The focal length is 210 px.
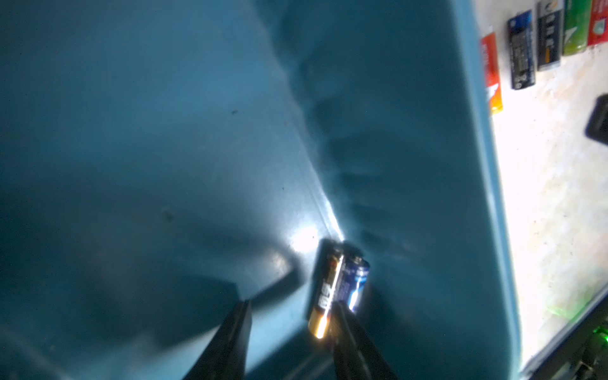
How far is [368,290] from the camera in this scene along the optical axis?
11.8 centimetres

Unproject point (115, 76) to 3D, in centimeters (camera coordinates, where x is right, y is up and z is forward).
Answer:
(-6.2, 3.7, 7.3)

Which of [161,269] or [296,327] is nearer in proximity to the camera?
[161,269]

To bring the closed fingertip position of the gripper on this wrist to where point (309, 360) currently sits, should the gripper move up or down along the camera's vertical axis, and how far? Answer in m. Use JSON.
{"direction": "down", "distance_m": 0.038}

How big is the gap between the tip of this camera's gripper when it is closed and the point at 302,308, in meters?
0.019

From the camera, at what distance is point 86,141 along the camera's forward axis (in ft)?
0.239

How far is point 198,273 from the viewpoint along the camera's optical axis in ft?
0.301

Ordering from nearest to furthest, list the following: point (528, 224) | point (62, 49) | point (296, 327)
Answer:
point (62, 49) → point (296, 327) → point (528, 224)

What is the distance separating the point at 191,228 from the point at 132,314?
0.039 metres

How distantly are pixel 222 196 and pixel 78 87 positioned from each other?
57mm

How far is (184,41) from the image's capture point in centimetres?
7.8

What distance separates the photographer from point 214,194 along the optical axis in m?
0.089

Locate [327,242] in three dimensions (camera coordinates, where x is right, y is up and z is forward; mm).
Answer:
(16, -25, 111)

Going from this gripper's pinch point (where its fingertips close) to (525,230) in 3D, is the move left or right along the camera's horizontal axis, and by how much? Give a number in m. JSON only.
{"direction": "right", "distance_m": 0.193}

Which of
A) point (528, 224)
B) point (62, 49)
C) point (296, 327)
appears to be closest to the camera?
point (62, 49)

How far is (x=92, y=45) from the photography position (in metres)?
0.070

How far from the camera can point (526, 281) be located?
19.1cm

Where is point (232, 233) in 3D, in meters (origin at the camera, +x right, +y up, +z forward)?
(-0.029, -0.018, 0.094)

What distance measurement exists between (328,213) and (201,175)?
2.42 inches

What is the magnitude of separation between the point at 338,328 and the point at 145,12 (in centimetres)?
13.1

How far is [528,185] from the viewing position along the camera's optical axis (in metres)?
0.171

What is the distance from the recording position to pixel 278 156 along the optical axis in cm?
9.6

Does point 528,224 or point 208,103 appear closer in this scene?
point 208,103

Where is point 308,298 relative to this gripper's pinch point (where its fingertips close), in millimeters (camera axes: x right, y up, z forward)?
(6, -3, 17)

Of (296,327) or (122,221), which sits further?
(296,327)

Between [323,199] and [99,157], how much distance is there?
0.090m

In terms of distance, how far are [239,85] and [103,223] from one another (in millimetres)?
71
